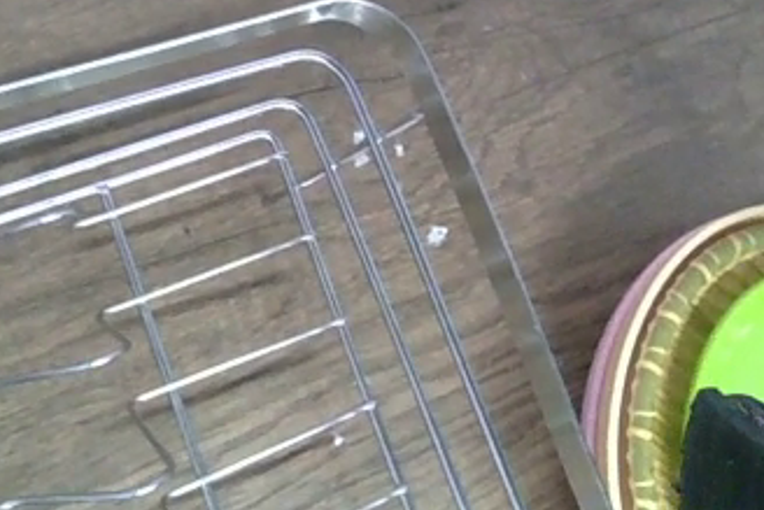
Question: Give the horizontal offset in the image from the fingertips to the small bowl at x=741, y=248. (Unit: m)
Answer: 0.184 m right

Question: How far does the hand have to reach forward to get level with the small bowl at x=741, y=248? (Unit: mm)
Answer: 219 mm

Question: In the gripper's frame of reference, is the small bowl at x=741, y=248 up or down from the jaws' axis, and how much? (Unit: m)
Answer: 0.116 m down

